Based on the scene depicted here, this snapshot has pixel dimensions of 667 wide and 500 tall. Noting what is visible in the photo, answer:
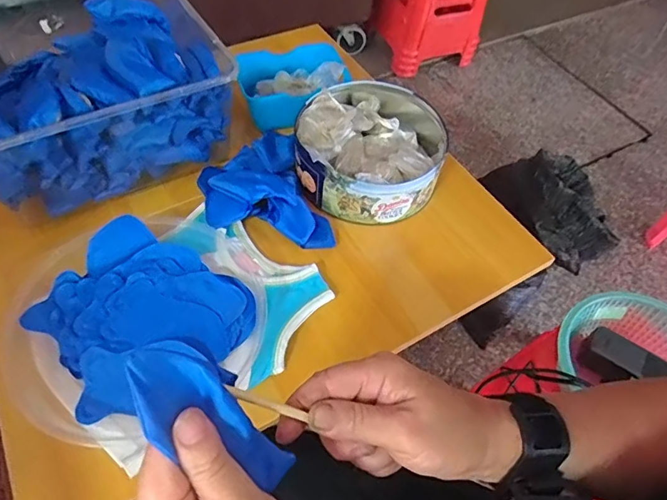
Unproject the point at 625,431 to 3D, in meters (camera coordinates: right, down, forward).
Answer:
(0.194, 0.121, 0.310)

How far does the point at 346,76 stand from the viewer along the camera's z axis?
64.3 centimetres

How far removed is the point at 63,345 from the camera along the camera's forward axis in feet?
1.451

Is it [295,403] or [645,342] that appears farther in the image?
[645,342]

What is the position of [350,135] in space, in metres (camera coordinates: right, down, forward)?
(0.021, -0.141, 0.576)

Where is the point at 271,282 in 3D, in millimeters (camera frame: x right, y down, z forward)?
(-67, 35, 508)

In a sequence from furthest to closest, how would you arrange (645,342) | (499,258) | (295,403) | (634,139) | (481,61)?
(481,61), (634,139), (645,342), (499,258), (295,403)

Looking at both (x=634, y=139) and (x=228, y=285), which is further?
(x=634, y=139)

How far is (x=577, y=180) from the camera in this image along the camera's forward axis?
3.435 feet

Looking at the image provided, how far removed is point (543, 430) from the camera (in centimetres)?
28.9

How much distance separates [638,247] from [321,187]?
98.3cm

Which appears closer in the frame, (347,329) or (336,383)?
(336,383)

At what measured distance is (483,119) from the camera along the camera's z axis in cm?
138.2

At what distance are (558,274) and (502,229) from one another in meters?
0.614

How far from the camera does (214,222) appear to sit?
53.7 cm

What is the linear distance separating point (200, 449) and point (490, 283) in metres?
0.402

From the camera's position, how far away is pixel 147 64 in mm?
493

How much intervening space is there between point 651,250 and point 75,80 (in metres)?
1.257

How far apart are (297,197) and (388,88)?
0.658ft

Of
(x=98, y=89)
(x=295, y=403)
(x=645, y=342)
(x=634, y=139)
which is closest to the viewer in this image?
(x=295, y=403)

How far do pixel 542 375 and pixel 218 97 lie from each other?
55.0 cm

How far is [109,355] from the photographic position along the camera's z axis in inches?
17.54

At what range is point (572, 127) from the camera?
1425mm
